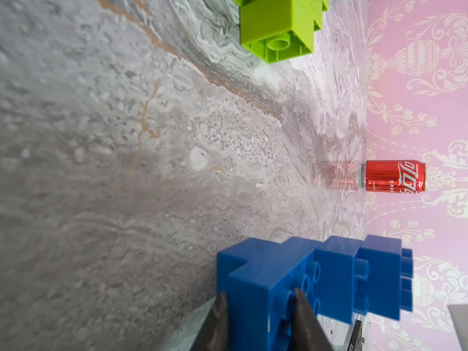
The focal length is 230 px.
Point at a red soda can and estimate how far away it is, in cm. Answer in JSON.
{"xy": [393, 176], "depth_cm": 47.5}
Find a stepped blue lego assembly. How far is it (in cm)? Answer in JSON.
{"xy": [326, 274], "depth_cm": 11.7}
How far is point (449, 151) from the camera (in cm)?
56.0
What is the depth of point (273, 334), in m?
0.082
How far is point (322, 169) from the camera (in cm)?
26.6
